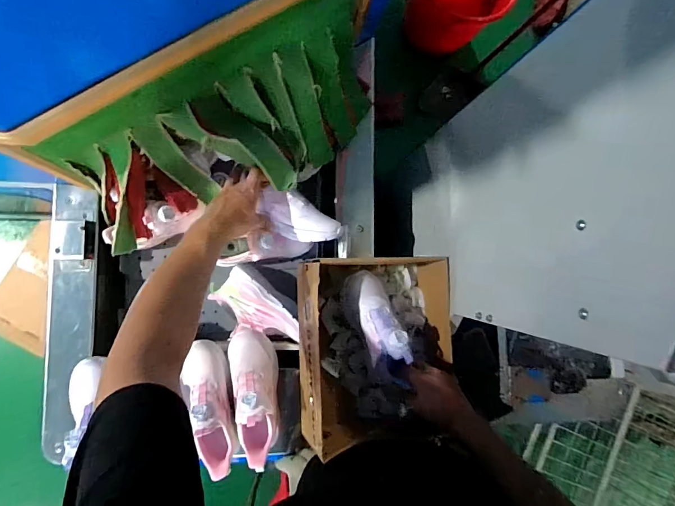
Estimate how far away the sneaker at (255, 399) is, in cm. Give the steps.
Edge pixels: (242, 326), (260, 472)
Physical span across the view ≈ 25.2 cm
Apparent span = √((260 - 242)² + (472 - 326)²) = 147 px
Focal length ≈ 390 px
Distance = focal length · physical span / apparent span = 390 · 25.2 / 147 = 66.9 cm
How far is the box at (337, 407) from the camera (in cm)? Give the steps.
Edge pixels: (327, 258), (327, 460)
Physical span across the view ≈ 36.6 cm
Apparent span = 460 - 258 = 202 px
Distance = focal length · physical span / apparent span = 390 · 36.6 / 202 = 70.7 cm
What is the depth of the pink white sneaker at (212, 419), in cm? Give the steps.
Edge pixels: (199, 339), (217, 481)
Physical span across the view ≈ 23.5 cm
Apparent span = √((217 - 199)² + (481 - 339)²) = 143 px
Distance = focal length · physical span / apparent span = 390 · 23.5 / 143 = 64.1 cm
